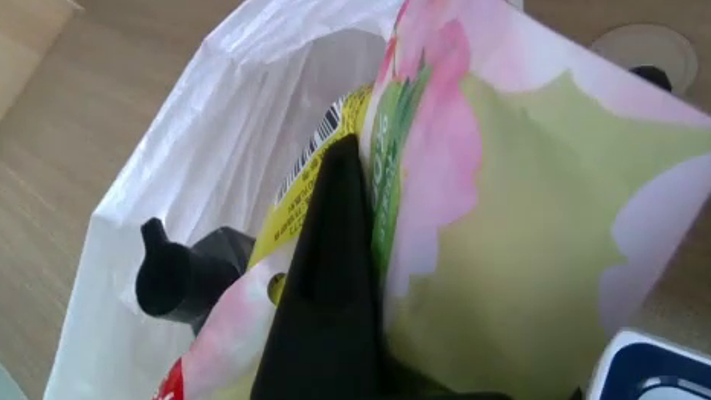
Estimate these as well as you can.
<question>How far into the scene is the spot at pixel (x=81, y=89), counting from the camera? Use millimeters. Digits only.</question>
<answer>494</answer>
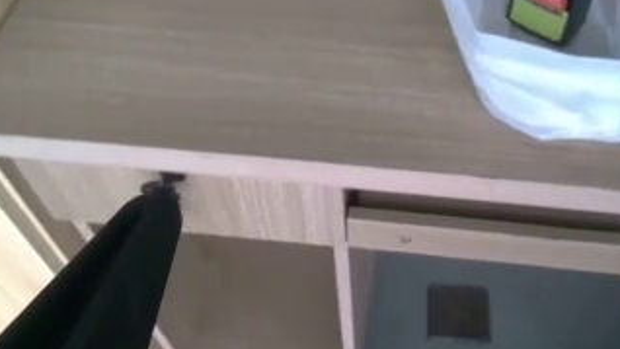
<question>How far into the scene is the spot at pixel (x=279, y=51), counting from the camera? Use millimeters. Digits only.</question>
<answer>536</answer>
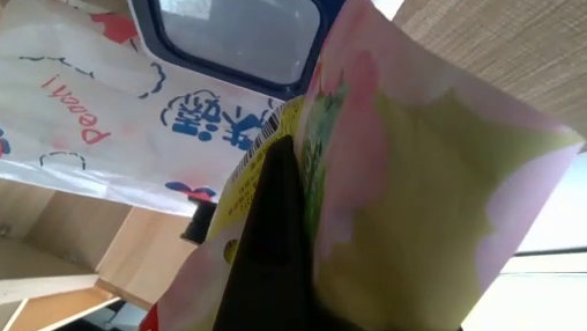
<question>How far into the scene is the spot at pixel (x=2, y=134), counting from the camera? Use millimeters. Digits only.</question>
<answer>236</answer>
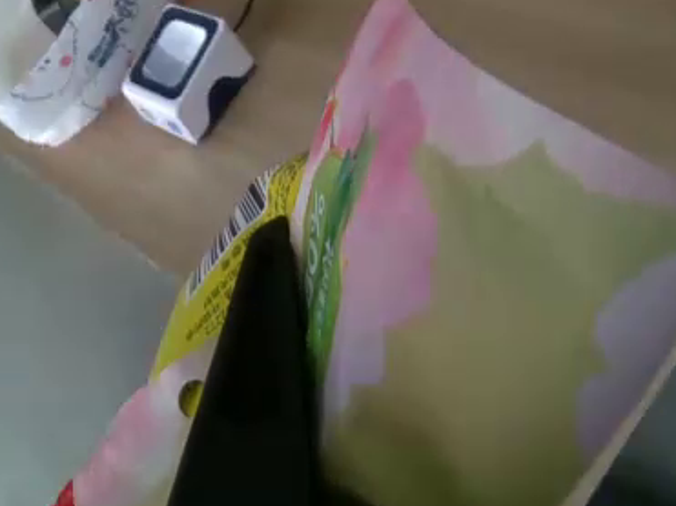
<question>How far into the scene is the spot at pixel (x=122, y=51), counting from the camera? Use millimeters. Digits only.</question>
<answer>654</answer>
